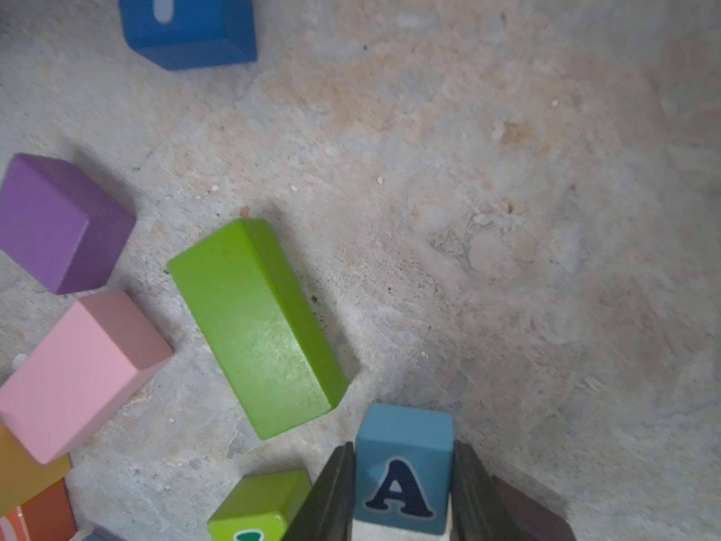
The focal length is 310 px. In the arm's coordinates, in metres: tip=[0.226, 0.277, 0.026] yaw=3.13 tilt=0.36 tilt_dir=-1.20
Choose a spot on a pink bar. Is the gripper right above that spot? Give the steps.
Pink bar: at (76, 372)
Spot straight below the gripper: (405, 456)
Offset right in the image ≈ -0.117 m
Offset up in the image ≈ 0.019 m
Image right, in the arm's axes = (cos(yaw), sin(yaw)) = (cos(3.13), sin(3.13)) = (-1.000, 0.012)
Image up, in the arm's axes = (-sin(yaw), cos(yaw)) = (-0.012, -1.000)
Move = offset right × image right + offset up × image up = -0.117 × (-1.000, 0.012) + 0.019 × (-0.012, -1.000) = (0.117, -0.020) m
New position = tip + move = (0.226, 0.277) + (0.117, -0.020) = (0.343, 0.257) m
Distance to move = √(0.117² + (-0.020)²) = 0.119 m
Lined up (within 0.02 m)? 0.119 ≥ 0.02, so no
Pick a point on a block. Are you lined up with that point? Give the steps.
Block: at (405, 427)
Spot straight below the gripper: (405, 456)
Offset right in the image ≈ 0.000 m
Offset up in the image ≈ 0.011 m
Image right, in the arm's axes = (cos(yaw), sin(yaw)) = (cos(3.13), sin(3.13)) = (-1.000, 0.012)
Image up, in the arm's axes = (-sin(yaw), cos(yaw)) = (-0.012, -1.000)
Move = offset right × image right + offset up × image up = 0.000 × (-1.000, 0.012) + 0.011 × (-0.012, -1.000) = (0.000, -0.011) m
New position = tip + move = (0.226, 0.277) + (0.000, -0.011) = (0.226, 0.266) m
Distance to move = √(0.000² + (-0.011)²) = 0.011 m
Lined up (within 0.02 m)? 0.011 < 0.02, so yes
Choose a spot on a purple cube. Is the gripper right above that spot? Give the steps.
Purple cube: at (59, 221)
Spot straight below the gripper: (405, 456)
Offset right in the image ≈ -0.112 m
Offset up in the image ≈ 0.068 m
Image right, in the arm's axes = (cos(yaw), sin(yaw)) = (cos(3.13), sin(3.13)) = (-1.000, 0.012)
Image up, in the arm's axes = (-sin(yaw), cos(yaw)) = (-0.012, -1.000)
Move = offset right × image right + offset up × image up = -0.112 × (-1.000, 0.012) + 0.068 × (-0.012, -1.000) = (0.111, -0.069) m
New position = tip + move = (0.226, 0.277) + (0.111, -0.069) = (0.337, 0.208) m
Distance to move = √(0.111² + (-0.069)²) = 0.131 m
Lined up (within 0.02 m)? 0.131 ≥ 0.02, so no
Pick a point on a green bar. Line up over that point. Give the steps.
Green bar: at (257, 325)
Spot straight below the gripper: (405, 456)
Offset right in the image ≈ -0.046 m
Offset up in the image ≈ 0.037 m
Image right, in the arm's axes = (cos(yaw), sin(yaw)) = (cos(3.13), sin(3.13)) = (-1.000, 0.012)
Image up, in the arm's axes = (-sin(yaw), cos(yaw)) = (-0.012, -1.000)
Move = offset right × image right + offset up × image up = -0.046 × (-1.000, 0.012) + 0.037 × (-0.012, -1.000) = (0.046, -0.038) m
New position = tip + move = (0.226, 0.277) + (0.046, -0.038) = (0.272, 0.239) m
Distance to move = √(0.046² + (-0.038)²) = 0.060 m
Lined up before moving (within 0.02 m)? 0.060 ≥ 0.02, so no
